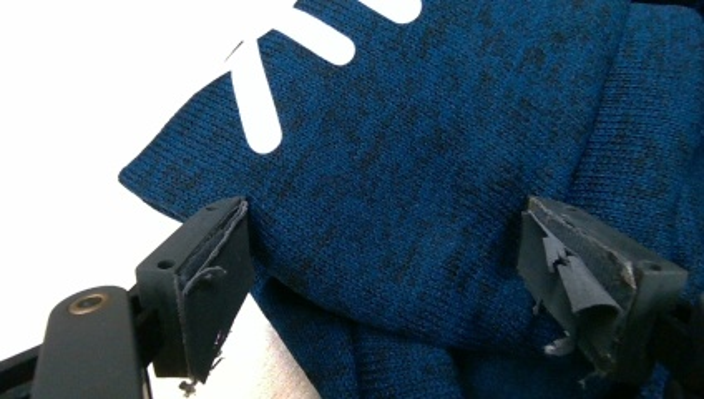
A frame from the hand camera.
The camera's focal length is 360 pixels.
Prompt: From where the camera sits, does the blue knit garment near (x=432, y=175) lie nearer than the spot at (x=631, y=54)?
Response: yes

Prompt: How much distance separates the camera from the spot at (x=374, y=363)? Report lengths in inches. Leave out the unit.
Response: 3.5

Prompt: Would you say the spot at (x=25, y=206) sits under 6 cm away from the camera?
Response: no

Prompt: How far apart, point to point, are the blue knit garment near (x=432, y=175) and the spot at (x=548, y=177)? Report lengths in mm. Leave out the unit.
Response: 30

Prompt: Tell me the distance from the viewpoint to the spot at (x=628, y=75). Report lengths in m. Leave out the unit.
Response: 0.116

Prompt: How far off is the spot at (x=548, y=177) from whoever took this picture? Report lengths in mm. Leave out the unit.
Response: 95

